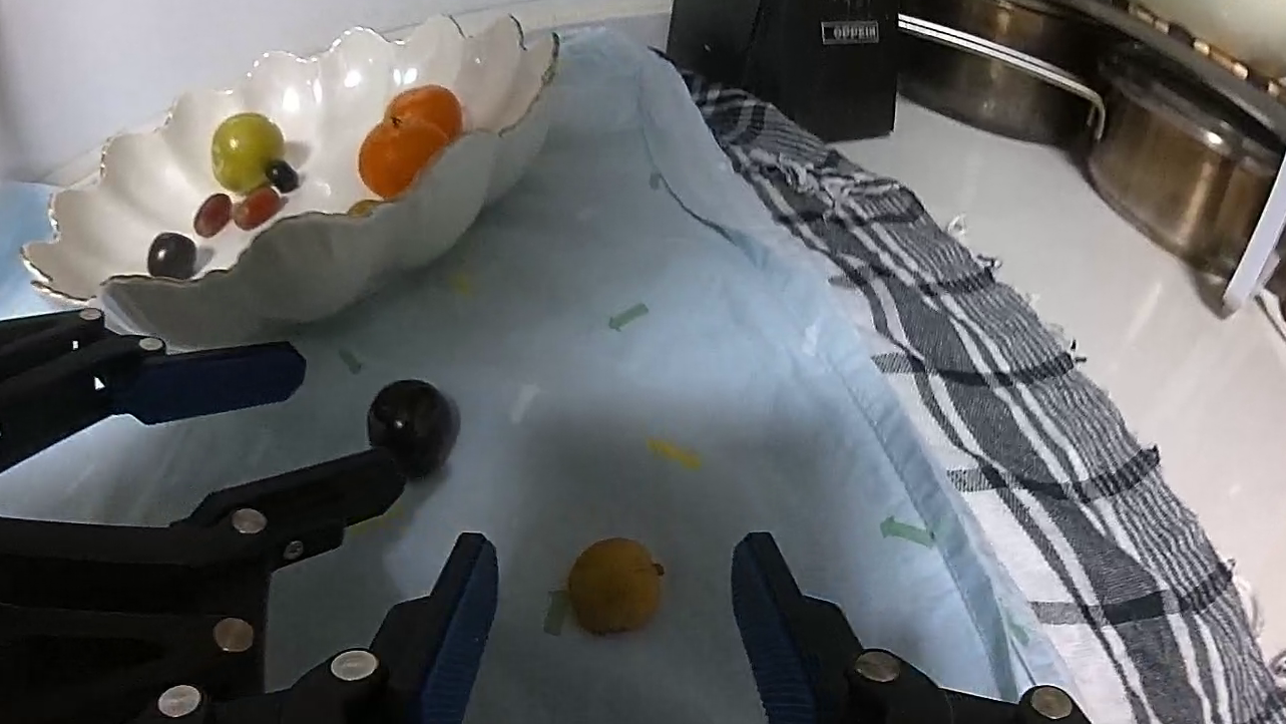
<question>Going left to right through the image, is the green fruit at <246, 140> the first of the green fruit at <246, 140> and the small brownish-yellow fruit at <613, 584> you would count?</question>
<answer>yes</answer>
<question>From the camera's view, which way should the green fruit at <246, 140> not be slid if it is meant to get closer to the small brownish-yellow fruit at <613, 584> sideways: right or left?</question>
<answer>left</answer>
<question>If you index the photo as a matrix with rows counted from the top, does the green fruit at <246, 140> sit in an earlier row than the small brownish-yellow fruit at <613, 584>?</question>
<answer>yes</answer>
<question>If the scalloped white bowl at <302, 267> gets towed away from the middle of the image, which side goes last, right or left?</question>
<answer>right</answer>
